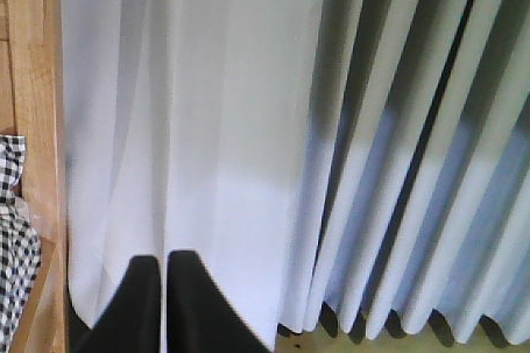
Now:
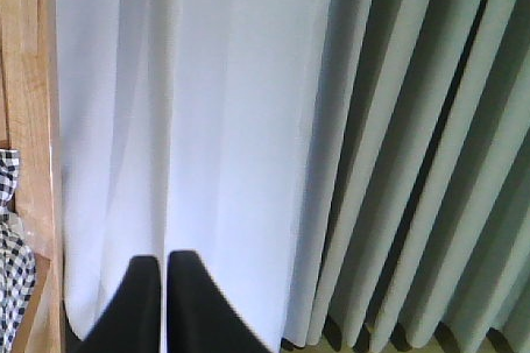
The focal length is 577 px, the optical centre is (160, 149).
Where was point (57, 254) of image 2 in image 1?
[61, 239]
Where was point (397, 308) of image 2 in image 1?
[391, 295]
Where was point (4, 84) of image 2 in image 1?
[11, 73]
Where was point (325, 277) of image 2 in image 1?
[321, 265]
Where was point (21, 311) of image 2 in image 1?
[28, 290]
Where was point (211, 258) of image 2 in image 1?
[209, 247]
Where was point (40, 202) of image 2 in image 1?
[45, 187]
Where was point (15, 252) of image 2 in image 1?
[22, 233]
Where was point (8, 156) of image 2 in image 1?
[15, 142]
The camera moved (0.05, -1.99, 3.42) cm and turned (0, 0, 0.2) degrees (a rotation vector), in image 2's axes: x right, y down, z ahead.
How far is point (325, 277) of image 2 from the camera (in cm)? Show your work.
In image 1: (321, 265)
Lens distortion: small
Without the rotation = (321, 265) rotated by (0, 0, -0.2) degrees = (321, 264)
Shift in y = 264 - 277 = -13 px
Pixels from centre = 264 - 149 = 115 px
Depth = (focal length × move down - pixels from centre × move ahead) / shift = (577 × (-1.99) - 115 × 3.42) / (-13) = (-1148.23 - 393.3) / (-13) = -1541.53 / (-13) = 118.6 cm
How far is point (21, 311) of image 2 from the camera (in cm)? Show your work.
In image 1: (28, 290)
Lens distortion: small
Without the rotation = (28, 290) rotated by (0, 0, -0.2) degrees = (28, 290)
Shift in y = 290 - 311 = -21 px
Pixels from centre = 290 - 149 = 141 px
Depth = (focal length × move down - pixels from centre × move ahead) / shift = (577 × (-1.99) - 141 × 3.42) / (-21) = (-1148.23 - 482.22) / (-21) = -1630.45 / (-21) = 77.6 cm
